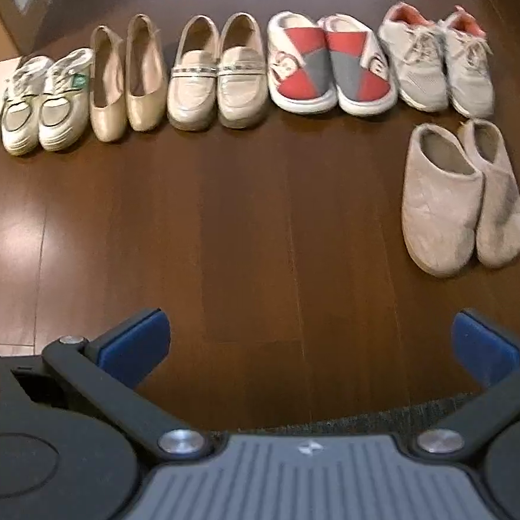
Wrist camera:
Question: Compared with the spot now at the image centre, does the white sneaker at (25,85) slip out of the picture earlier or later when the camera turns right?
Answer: earlier

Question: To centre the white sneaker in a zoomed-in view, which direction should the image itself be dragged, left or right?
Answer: right

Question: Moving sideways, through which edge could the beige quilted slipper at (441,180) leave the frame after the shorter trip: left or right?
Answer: right

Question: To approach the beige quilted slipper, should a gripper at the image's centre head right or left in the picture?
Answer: right

